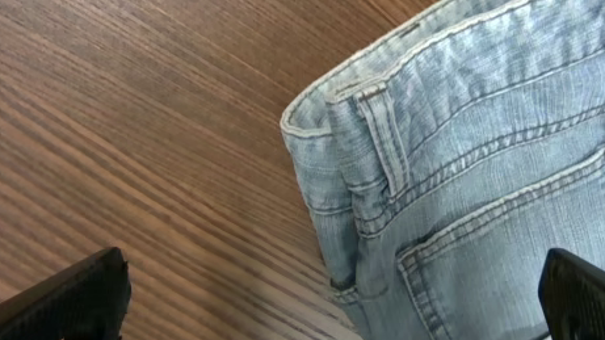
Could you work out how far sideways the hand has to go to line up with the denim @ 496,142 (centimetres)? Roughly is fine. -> Right by 8 cm.
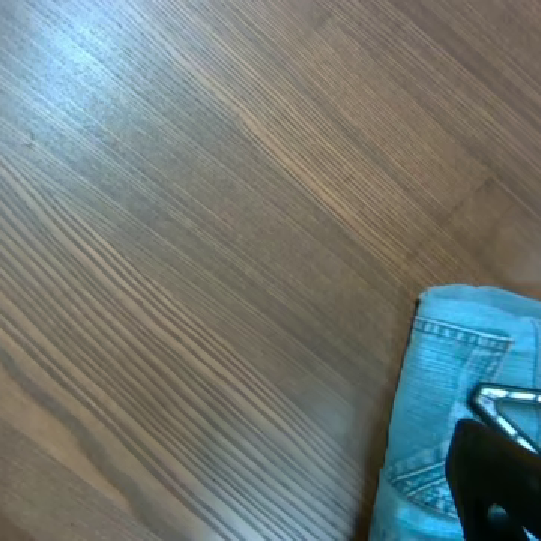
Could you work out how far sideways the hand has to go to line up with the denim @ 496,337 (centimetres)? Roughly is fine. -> Right by 19 cm.
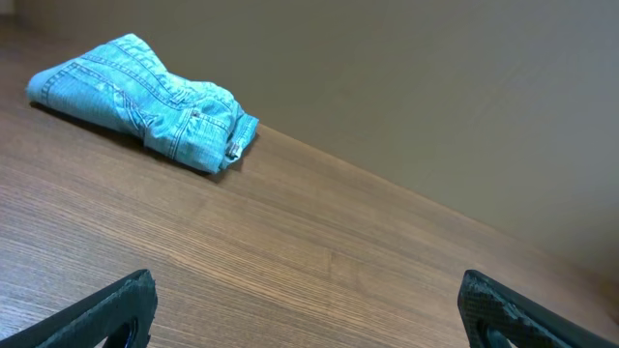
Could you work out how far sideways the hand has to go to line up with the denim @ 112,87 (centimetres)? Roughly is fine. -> Left by 24 cm.
